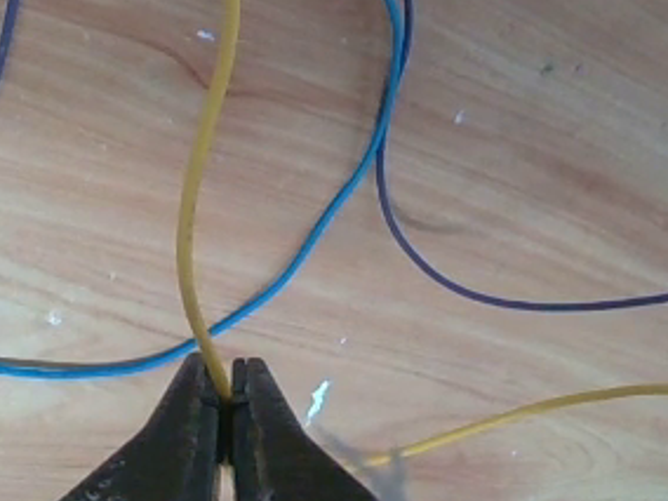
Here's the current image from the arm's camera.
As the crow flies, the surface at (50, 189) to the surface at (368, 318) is 9 centimeters.
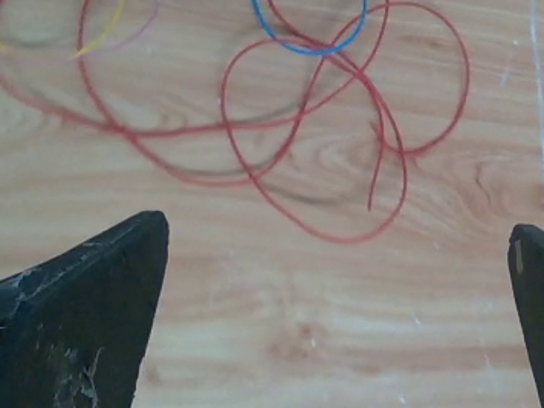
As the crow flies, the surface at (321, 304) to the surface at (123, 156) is 13 centimeters.
